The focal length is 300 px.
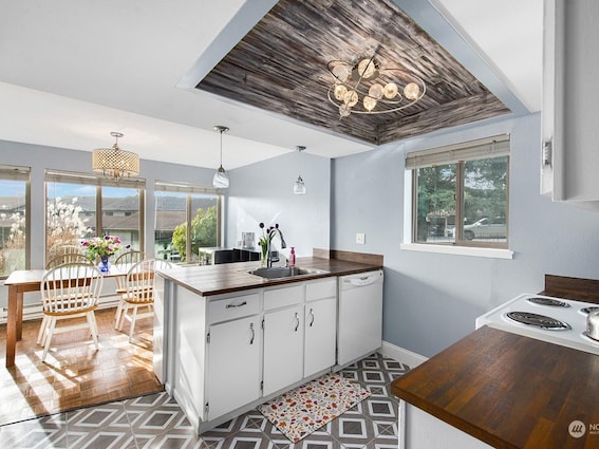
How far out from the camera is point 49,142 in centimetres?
401

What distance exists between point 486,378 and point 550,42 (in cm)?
89

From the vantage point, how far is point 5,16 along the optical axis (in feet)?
3.91

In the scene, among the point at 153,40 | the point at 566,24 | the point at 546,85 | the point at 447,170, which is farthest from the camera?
the point at 447,170

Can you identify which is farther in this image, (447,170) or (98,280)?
(98,280)

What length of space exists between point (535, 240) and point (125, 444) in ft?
9.57

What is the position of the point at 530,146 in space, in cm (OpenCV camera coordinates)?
(161, -54, 196)

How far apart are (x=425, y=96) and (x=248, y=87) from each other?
1.29 m

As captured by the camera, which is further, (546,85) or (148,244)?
(148,244)

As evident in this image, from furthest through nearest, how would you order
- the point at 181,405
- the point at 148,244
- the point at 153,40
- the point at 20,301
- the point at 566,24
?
the point at 148,244, the point at 20,301, the point at 181,405, the point at 153,40, the point at 566,24

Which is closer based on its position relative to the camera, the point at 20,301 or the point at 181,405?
the point at 181,405

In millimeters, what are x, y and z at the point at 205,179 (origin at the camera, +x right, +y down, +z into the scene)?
(-1751, -857, 5660)

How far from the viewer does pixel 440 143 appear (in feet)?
8.07

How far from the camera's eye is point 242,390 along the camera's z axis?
1.99 m

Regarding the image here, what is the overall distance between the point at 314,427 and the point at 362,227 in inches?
72.2

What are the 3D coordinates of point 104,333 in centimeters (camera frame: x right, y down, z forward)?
(-227, 127, 357)

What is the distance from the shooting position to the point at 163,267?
3.61 metres

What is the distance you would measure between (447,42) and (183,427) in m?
2.61

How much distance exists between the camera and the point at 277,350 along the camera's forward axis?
7.10 feet

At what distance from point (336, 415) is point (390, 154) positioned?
7.36 ft

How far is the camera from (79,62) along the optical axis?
59.1 inches

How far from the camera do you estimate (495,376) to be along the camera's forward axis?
2.77ft

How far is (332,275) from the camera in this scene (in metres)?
2.46
